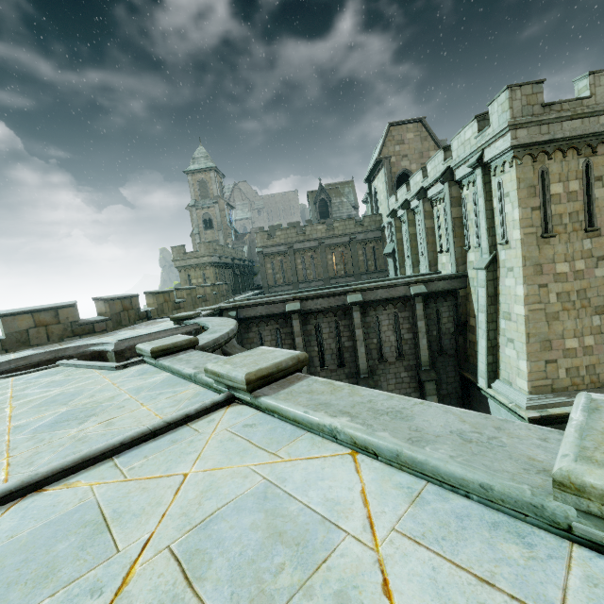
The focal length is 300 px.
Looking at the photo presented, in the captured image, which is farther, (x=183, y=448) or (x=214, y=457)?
(x=183, y=448)

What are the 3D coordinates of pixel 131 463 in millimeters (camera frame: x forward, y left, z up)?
(2484, 1401, -1331)

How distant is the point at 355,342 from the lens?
52.1ft

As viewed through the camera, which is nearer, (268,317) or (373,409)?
(373,409)

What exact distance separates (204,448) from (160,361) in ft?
10.7

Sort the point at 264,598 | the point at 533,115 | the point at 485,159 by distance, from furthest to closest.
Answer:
the point at 485,159 → the point at 533,115 → the point at 264,598

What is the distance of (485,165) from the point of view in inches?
499

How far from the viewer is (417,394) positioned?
53.9 feet

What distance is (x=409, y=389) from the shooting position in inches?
648

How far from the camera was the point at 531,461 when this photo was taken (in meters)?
1.64

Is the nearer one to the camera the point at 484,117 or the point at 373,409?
the point at 373,409

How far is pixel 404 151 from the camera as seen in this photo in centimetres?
2734

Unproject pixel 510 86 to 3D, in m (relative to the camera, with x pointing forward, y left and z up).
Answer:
(10.64, -7.33, 7.60)

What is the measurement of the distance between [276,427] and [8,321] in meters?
13.2

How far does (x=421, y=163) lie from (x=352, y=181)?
30101mm

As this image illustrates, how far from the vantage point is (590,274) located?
37.3 feet

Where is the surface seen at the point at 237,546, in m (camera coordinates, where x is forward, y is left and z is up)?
(1.56, 0.33, -1.27)

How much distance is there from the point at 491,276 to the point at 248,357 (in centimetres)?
1291

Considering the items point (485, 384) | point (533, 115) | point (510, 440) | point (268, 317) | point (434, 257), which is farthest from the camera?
point (434, 257)

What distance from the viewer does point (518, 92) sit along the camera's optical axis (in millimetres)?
10680

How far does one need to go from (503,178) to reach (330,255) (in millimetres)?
20036

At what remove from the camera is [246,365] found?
346cm

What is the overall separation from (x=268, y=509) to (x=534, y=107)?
48.4 feet
